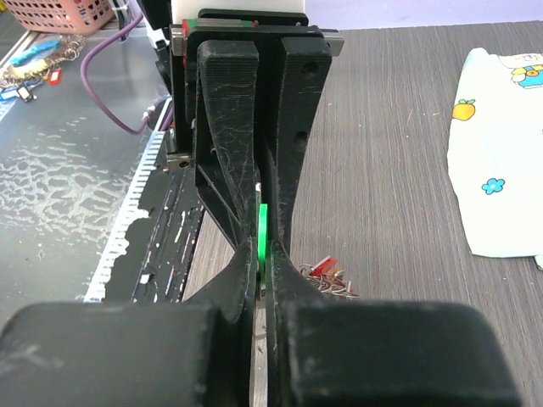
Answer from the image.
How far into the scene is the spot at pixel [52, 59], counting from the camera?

733 millimeters.

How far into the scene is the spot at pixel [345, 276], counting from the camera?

401 millimeters.

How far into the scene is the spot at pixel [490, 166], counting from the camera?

444 millimeters.

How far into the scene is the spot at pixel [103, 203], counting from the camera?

506 millimeters.

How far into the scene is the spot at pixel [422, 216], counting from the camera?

430 millimeters.

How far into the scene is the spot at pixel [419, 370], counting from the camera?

30 millimeters.

